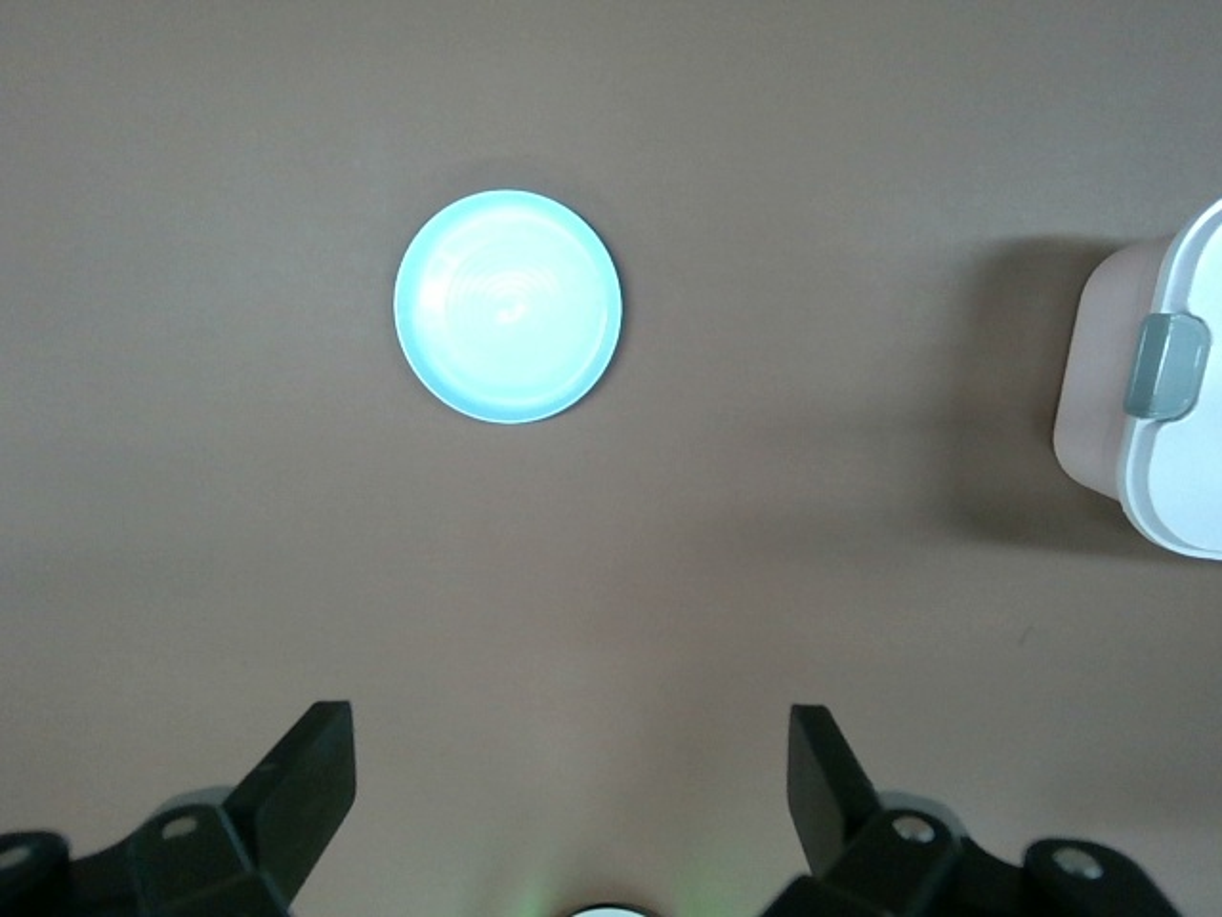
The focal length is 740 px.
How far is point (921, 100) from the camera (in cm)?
57.9
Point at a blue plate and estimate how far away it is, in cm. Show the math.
Location: (506, 287)
Opposite edges: (507, 191), (507, 423)
Apparent span = 423 − 191 = 232 px
True span ≈ 18.6 cm
Depth = focal length × true span ÷ apparent span = 740 × 18.6 ÷ 232 = 59.3 cm
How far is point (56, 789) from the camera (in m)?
0.711
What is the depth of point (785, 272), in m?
0.606
